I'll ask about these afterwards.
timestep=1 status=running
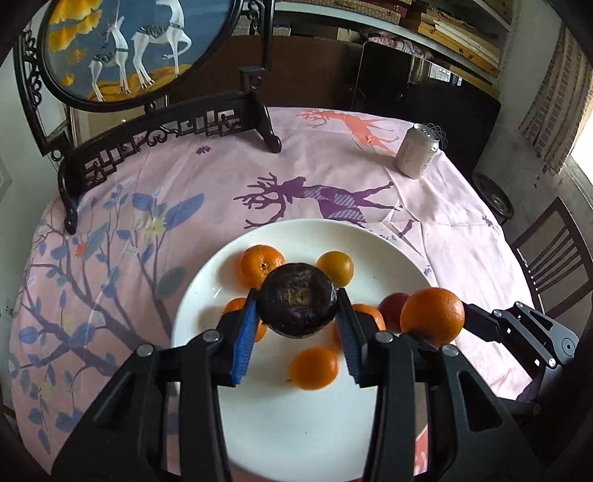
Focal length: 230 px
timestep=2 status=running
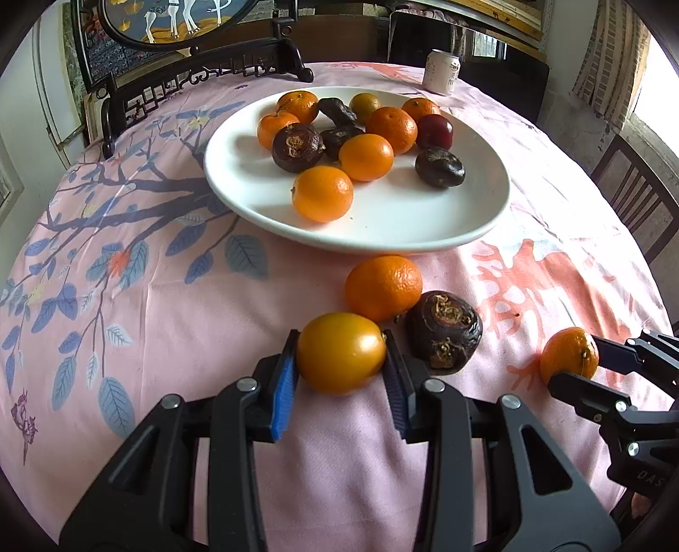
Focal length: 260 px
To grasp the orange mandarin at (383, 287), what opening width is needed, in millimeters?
38 millimeters
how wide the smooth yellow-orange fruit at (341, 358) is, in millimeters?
36 millimeters
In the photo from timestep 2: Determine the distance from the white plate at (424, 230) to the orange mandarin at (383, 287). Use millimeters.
74 millimeters
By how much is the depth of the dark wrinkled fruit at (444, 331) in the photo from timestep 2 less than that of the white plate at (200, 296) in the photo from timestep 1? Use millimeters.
68 millimeters
